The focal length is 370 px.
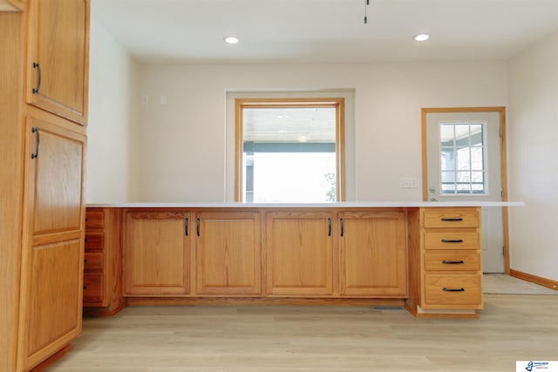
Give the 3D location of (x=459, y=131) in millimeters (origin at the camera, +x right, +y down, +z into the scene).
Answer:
(2141, -650, 4375)

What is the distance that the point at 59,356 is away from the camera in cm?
200

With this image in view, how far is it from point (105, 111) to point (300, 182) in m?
6.61

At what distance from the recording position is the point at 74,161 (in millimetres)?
2021

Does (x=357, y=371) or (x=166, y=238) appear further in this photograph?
(x=166, y=238)

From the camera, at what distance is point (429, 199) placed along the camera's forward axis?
14.1ft

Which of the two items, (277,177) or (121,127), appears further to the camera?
(277,177)

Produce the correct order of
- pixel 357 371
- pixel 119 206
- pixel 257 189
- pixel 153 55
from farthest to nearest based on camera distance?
pixel 257 189 > pixel 153 55 > pixel 119 206 > pixel 357 371

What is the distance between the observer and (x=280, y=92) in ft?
14.7

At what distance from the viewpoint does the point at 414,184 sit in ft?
14.0

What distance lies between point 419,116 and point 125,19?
128 inches

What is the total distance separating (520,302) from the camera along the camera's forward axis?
3078mm

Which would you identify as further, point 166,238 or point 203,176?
point 203,176

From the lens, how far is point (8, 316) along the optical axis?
5.32 ft

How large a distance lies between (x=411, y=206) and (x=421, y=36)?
6.35 ft

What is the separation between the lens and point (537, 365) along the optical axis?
1910 millimetres

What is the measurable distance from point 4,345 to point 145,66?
3515 mm

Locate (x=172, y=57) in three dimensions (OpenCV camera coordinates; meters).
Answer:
(-1.21, -1.46, 4.17)

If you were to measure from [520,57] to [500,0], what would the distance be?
142cm

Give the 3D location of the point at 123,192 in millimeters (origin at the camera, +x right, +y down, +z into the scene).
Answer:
(-1648, 74, 3916)

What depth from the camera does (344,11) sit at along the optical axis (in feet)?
10.5

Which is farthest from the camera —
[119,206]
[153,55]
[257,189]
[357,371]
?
[257,189]

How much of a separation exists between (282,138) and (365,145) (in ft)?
16.4
